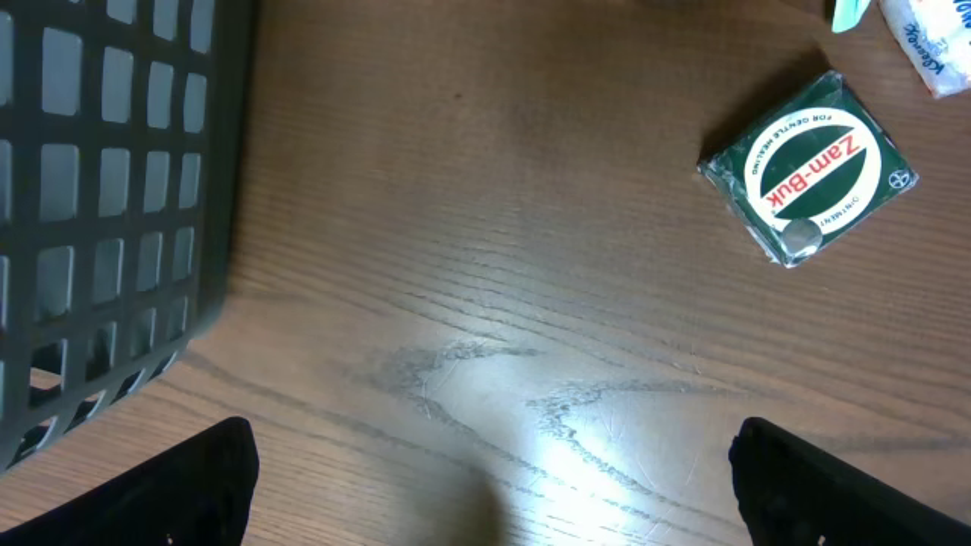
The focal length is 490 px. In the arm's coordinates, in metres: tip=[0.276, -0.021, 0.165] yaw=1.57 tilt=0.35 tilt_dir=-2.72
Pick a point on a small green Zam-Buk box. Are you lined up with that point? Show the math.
Small green Zam-Buk box: pixel (810, 172)
Going straight down, the gripper lands at: (535, 291)
Error right in the image ≈ 0.121 m
Error up in the image ≈ 0.062 m
Image right, in the arm's axes = (cos(yaw), sin(yaw)) = (cos(1.57), sin(1.57)) = (0.001, 1.000)
Image up, in the arm's axes = (-sin(yaw), cos(yaw)) = (-1.000, 0.001)
Move = error right * image right + error up * image up = 0.121 * (0.001, 1.000) + 0.062 * (-1.000, 0.001) = (-0.062, 0.121) m
Goal = tip + move = (0.276, -0.021) + (-0.062, 0.121) = (0.214, 0.100) m
Distance to move = sqrt((-0.062)^2 + 0.121^2) = 0.136 m
Lined up (within 0.02 m)? 0.136 >= 0.02, so no
